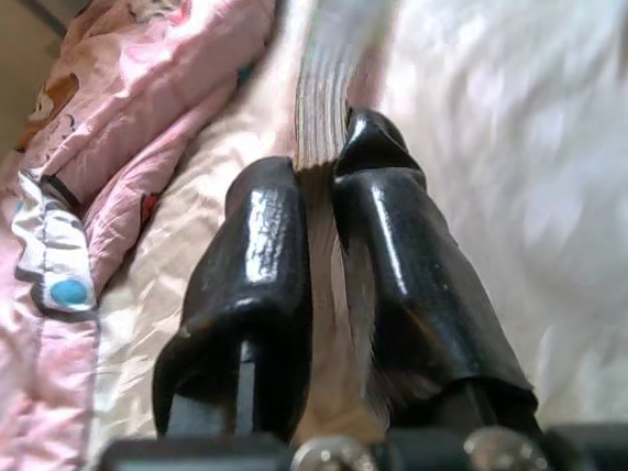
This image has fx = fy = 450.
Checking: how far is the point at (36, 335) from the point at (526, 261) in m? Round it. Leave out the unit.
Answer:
0.38
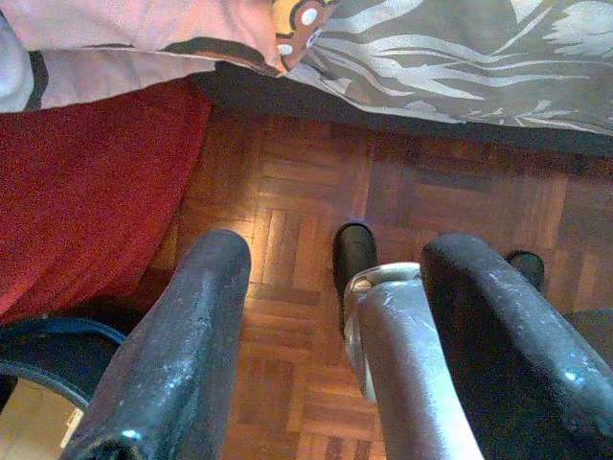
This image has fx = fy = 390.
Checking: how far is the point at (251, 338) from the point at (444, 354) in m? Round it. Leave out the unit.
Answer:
0.61
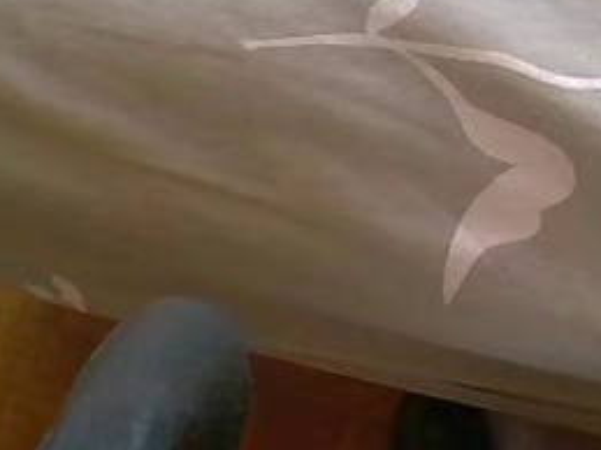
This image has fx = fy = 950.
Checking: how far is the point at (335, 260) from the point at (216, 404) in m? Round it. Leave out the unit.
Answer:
0.19
